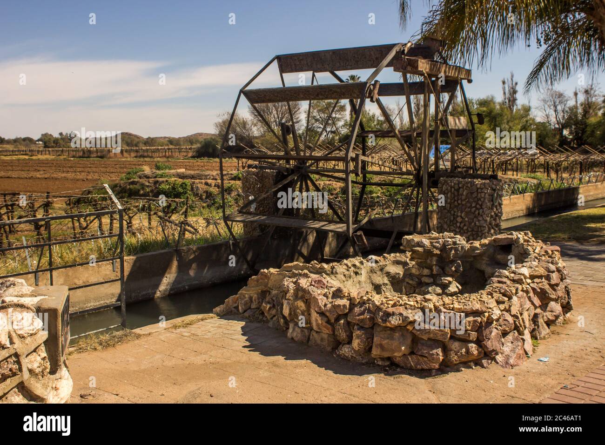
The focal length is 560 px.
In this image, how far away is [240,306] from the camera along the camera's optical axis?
26.1ft

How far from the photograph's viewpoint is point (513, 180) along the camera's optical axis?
2753cm

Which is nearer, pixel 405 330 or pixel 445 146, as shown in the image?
pixel 405 330

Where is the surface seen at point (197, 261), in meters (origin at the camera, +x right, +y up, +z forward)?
(-2.58, -0.96, 13.84)

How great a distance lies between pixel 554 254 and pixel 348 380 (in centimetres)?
407

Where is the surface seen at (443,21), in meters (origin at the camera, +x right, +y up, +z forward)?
(3.37, 4.82, 13.45)

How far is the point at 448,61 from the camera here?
13859 mm

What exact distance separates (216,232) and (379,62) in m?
6.21

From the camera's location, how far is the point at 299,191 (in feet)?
52.1

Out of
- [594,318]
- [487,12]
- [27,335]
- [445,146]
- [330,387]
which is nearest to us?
[27,335]

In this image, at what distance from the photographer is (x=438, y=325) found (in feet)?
18.1

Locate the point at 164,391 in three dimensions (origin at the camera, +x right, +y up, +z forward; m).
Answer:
(-1.26, -1.54, 5.12)

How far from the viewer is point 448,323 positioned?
551 cm

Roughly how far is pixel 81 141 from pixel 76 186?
2714 cm

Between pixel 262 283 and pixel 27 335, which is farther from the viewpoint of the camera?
pixel 262 283

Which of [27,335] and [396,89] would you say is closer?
[27,335]

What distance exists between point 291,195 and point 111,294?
5389mm

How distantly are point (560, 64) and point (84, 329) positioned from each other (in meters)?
14.5

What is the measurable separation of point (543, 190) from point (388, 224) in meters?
13.0

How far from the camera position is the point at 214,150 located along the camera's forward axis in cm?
5950

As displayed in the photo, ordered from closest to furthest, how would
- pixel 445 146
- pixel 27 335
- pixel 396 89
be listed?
pixel 27 335
pixel 396 89
pixel 445 146

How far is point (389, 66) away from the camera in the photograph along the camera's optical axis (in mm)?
12805

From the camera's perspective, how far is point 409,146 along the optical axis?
1659cm
